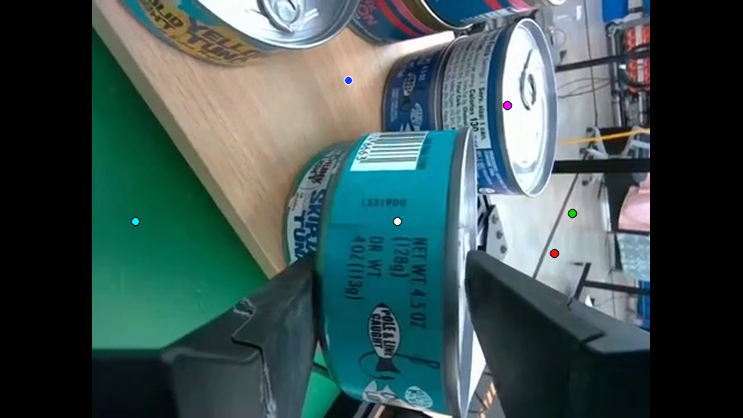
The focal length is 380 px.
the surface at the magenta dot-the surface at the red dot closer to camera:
surface at the magenta dot
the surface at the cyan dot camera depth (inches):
6.1
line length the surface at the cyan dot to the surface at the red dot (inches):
148.2
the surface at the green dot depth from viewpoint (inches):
152.8
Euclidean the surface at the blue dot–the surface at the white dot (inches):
4.3
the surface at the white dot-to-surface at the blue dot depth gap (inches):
3.4
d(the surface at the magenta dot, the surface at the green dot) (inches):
166.2
